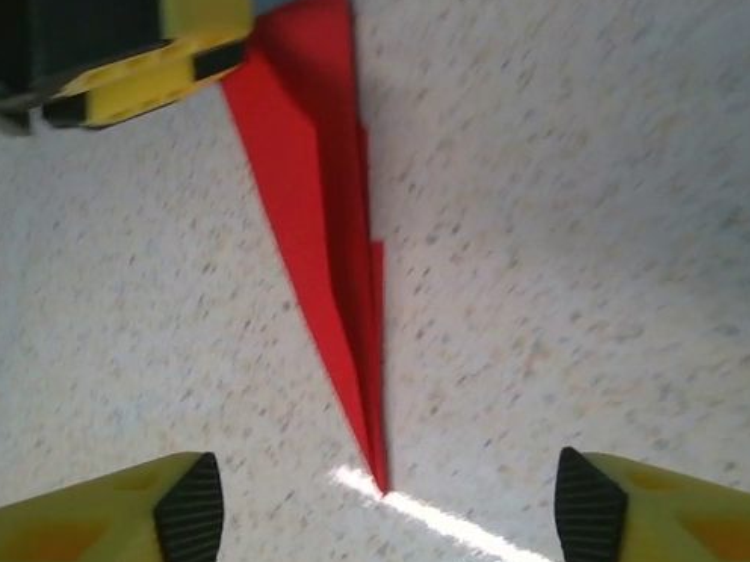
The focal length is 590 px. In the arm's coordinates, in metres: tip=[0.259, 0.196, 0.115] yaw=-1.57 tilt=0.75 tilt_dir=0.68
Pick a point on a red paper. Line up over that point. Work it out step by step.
Red paper: pixel (291, 97)
Going straight down, the gripper lands at: (566, 399)
Offset right in the image ≈ -0.100 m
Offset up in the image ≈ 0.116 m
Image right, in the arm's axes = (cos(yaw), sin(yaw)) = (cos(-1.57), sin(-1.57)) = (0.001, -1.000)
Image up, in the arm's axes = (-sin(yaw), cos(yaw)) = (1.000, 0.001)
Move = offset right × image right + offset up × image up = -0.100 × (0.001, -1.000) + 0.116 × (1.000, 0.001) = (0.116, 0.100) m
Goal = tip + move = (0.259, 0.196) + (0.116, 0.100) = (0.375, 0.296) m
Length of the move = √(0.116² + 0.100²) = 0.153 m
Lined up to begin with (within 0.02 m)? 0.153 ≥ 0.02, so no
